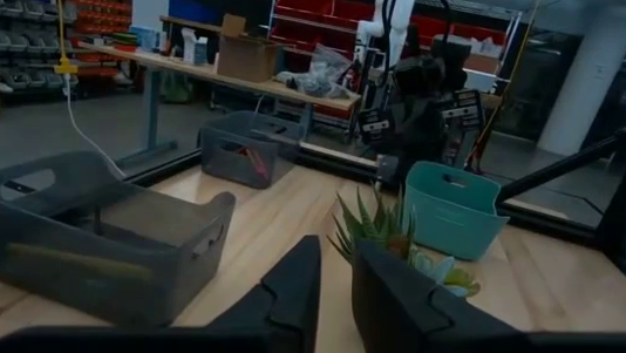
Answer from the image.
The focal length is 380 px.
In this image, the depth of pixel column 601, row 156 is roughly 0.65 meters.
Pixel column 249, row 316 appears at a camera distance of 0.06 meters.
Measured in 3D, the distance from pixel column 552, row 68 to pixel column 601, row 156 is 4.58 meters.
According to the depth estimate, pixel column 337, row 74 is 2.39 meters from the camera.
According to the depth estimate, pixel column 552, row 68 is 4.44 meters from the camera.
